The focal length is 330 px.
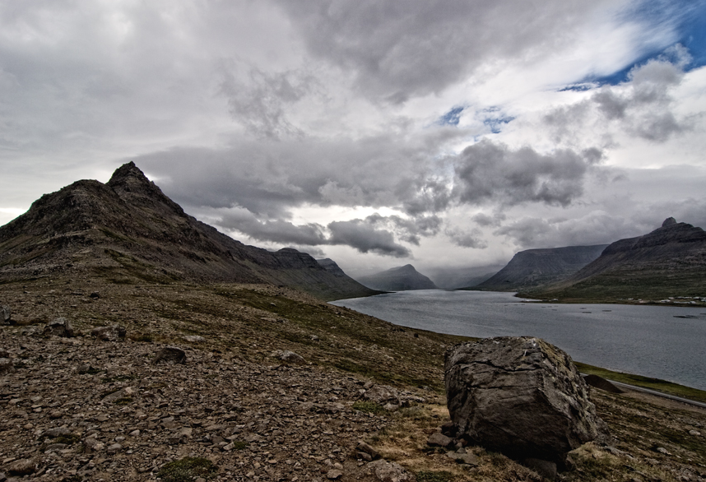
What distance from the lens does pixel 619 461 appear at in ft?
38.7

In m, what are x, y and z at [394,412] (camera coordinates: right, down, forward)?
(1.88, 7.84, 15.15)

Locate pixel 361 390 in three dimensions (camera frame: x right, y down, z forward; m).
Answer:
(0.45, 8.05, 17.81)

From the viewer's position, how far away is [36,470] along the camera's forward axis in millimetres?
7950

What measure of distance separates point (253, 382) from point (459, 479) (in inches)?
439

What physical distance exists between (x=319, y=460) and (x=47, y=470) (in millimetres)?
6876

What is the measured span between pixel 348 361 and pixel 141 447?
774 inches

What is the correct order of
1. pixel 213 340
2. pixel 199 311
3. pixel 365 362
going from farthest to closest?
pixel 199 311 > pixel 365 362 > pixel 213 340

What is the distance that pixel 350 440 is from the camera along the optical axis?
11432 mm

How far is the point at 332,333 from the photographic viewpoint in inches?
1751

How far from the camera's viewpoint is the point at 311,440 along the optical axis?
1108cm

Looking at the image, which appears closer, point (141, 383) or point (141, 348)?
point (141, 383)

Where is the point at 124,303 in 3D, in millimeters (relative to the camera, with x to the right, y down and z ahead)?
(-23122, 6339, 33116)

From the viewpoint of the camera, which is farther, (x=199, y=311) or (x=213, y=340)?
(x=199, y=311)

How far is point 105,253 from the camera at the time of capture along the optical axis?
76.6m

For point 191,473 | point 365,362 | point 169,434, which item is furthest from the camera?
point 365,362

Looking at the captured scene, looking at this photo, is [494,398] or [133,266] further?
[133,266]

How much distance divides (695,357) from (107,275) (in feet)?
398

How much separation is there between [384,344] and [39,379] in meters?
38.1

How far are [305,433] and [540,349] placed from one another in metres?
9.15

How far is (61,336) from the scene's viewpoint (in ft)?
62.5

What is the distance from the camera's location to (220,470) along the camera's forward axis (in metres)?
8.65

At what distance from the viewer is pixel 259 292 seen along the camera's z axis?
7780 cm
